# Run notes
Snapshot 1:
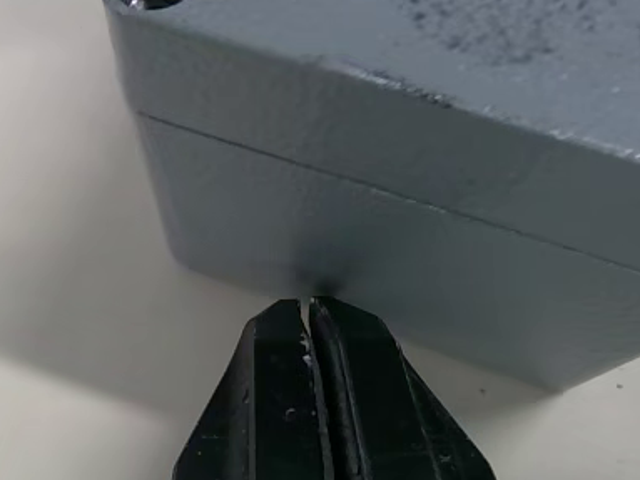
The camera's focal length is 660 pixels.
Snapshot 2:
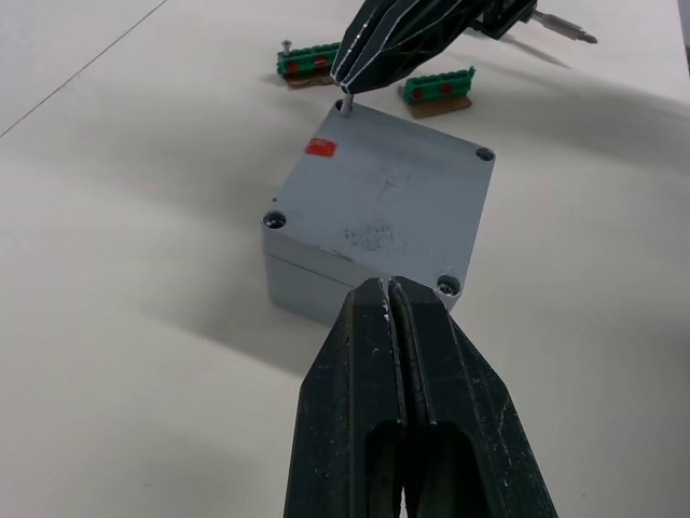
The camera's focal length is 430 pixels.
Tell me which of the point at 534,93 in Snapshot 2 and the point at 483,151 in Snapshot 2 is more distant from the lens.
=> Looks like the point at 534,93 in Snapshot 2.
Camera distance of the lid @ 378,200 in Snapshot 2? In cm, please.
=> 16.2 cm, roughly.
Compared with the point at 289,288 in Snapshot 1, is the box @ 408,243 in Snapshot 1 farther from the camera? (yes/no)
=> no
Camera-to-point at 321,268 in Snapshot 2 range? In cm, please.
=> It's 15.7 cm away.
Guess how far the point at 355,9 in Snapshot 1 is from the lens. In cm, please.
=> Its depth is about 6.3 cm.
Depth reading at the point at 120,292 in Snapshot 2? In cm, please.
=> I'd say 19.1 cm.
